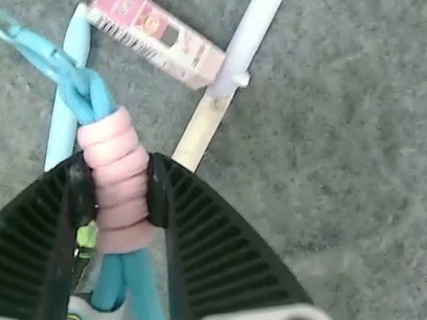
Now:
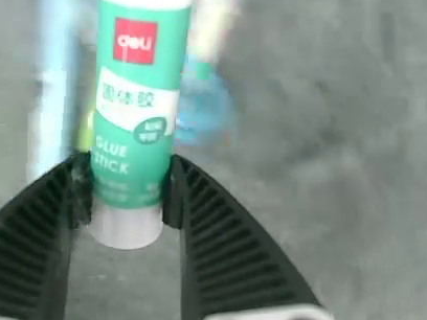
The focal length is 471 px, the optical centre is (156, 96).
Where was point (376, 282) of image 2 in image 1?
out of view
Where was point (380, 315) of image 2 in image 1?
out of view
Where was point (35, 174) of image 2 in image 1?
hidden
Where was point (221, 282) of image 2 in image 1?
on the gripper
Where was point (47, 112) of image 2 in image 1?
hidden
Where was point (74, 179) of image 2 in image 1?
on the gripper
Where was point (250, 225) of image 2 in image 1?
on the gripper
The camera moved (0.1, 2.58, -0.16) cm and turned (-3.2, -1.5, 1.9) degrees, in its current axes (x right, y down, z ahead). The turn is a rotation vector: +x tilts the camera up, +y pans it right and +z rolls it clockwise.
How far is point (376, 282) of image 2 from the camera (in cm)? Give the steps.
Match in image 1: out of view, so can't triangulate
Estimated depth ≈ 25.0 cm
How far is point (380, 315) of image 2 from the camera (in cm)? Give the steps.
Match in image 1: out of view, so can't triangulate
Estimated depth ≈ 25.4 cm
